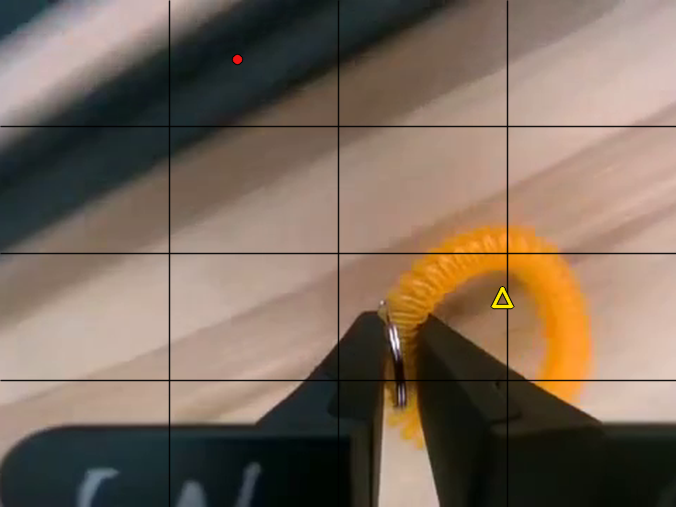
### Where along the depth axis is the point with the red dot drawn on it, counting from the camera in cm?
10.7 cm.

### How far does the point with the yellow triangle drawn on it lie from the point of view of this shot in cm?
11.6 cm.

